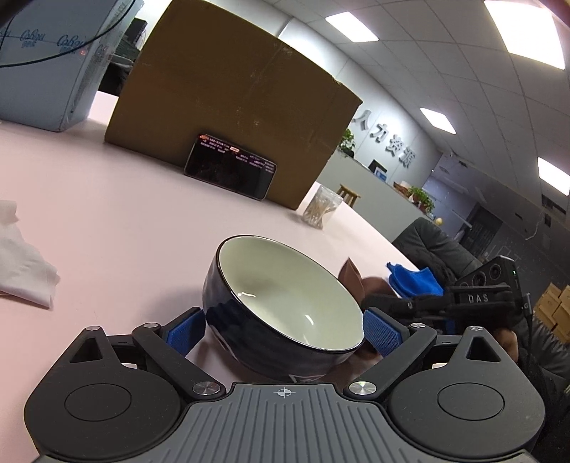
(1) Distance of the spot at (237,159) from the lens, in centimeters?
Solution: 48.4 cm
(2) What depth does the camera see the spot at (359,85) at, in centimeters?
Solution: 399.7 cm
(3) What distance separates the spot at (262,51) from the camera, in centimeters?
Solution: 39.0 cm
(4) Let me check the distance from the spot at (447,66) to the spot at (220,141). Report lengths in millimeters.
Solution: 3271 mm
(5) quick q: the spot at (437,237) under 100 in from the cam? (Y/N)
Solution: Y
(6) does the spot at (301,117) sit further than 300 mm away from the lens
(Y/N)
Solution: Y
